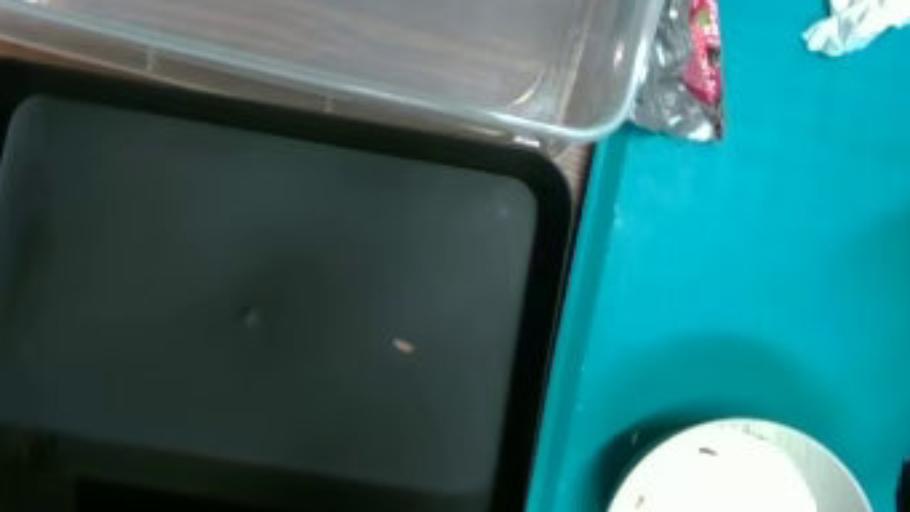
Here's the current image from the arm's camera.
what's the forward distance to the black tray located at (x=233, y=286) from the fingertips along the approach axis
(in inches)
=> 10.3
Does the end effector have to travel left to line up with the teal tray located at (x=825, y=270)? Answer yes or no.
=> No.
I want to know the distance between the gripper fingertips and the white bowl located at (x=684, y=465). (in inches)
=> 12.9
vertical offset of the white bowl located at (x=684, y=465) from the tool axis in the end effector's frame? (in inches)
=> down by 8.7
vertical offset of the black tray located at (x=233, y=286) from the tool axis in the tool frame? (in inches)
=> down by 5.9
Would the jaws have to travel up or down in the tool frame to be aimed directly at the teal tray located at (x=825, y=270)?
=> down
